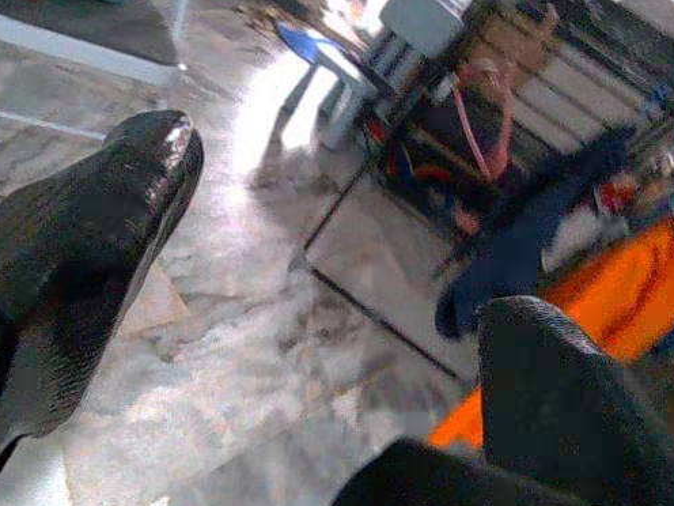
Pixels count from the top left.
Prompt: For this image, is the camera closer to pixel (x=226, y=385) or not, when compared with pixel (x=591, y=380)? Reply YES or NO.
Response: NO

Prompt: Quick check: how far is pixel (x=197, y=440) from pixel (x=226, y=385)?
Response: 12.5 cm

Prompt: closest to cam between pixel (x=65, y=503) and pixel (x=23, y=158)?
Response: Pixel (x=65, y=503)

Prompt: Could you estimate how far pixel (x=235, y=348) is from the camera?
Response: 108.4 cm

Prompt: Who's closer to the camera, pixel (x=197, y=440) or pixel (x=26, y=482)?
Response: Pixel (x=26, y=482)

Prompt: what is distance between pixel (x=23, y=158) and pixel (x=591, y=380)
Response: 126.6 cm

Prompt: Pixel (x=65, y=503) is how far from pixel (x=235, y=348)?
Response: 41.4 cm

